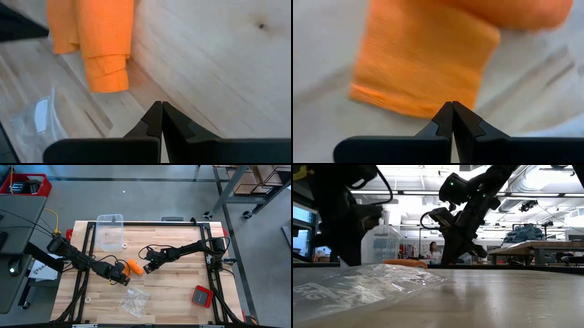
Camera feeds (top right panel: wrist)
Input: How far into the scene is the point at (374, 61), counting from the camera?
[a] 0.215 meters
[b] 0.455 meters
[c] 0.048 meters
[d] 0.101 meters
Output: d
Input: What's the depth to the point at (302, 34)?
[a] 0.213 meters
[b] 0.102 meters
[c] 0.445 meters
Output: b
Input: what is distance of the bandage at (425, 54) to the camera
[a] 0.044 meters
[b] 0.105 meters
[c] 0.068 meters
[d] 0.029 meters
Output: b
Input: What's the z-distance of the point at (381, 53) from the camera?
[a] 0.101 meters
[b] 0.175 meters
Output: a
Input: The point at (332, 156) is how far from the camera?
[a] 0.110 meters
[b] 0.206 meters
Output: a
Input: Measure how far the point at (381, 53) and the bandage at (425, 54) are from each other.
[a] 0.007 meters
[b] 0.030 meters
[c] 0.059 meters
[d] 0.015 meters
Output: b
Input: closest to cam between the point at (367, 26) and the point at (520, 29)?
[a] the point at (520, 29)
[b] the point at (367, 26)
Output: b
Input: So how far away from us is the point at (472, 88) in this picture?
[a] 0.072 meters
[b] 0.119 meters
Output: b
